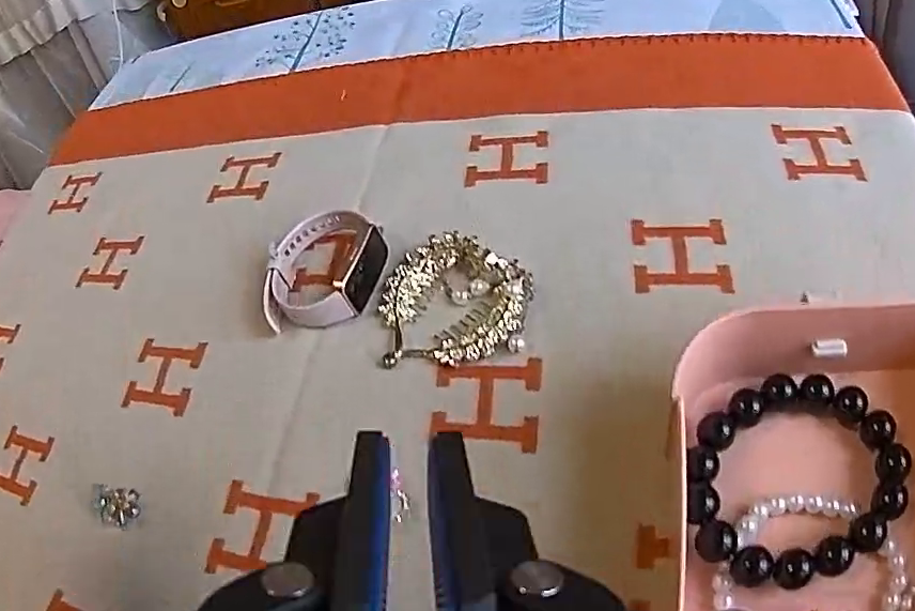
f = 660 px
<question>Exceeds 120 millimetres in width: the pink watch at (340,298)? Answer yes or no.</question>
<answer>no</answer>
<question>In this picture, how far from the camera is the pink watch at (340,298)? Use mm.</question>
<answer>about 305 millimetres</answer>
